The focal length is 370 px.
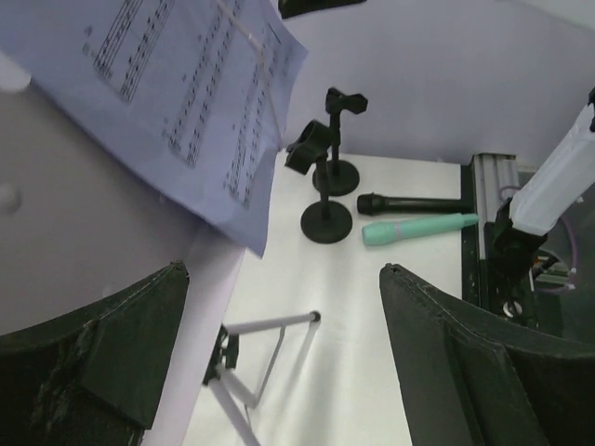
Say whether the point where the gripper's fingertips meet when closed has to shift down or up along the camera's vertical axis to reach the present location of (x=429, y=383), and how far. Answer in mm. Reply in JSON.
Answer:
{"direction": "down", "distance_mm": 23}

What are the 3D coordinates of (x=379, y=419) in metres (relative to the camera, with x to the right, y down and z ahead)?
(0.122, 0.294, 0.552)

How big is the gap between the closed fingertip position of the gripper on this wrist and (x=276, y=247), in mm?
616

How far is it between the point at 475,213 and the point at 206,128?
2.244ft

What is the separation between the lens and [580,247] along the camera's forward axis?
27.09 inches

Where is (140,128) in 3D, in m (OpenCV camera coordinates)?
(-0.079, -0.049, 0.180)

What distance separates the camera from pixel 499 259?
24.96 inches

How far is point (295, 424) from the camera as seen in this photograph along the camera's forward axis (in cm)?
56.0

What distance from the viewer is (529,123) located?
77.0cm

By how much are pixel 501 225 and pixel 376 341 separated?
0.284 meters

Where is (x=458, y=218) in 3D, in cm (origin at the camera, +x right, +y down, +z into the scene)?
(32.0, -1.7, 73.1)

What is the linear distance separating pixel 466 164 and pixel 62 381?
95.0 cm

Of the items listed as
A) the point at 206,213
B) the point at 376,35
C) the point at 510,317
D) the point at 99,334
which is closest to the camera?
the point at 99,334

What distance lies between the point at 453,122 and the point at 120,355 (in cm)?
86.0

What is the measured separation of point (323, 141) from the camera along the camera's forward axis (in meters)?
0.595

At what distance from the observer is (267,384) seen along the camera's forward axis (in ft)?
1.970

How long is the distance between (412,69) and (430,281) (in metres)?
0.429

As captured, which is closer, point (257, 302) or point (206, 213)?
point (206, 213)

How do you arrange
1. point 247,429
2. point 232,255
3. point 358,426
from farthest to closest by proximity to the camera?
point 358,426
point 247,429
point 232,255

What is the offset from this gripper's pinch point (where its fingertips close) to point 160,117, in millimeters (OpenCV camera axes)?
(-69, -78, 45)

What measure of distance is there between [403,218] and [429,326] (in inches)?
27.54

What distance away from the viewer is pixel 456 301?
0.333 ft

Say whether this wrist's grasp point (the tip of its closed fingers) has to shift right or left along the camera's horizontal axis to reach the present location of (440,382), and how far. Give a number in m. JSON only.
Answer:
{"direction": "right", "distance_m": 0.041}

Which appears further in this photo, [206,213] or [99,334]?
[206,213]

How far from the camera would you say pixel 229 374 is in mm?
352

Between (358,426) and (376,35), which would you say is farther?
(376,35)

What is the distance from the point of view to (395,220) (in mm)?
770
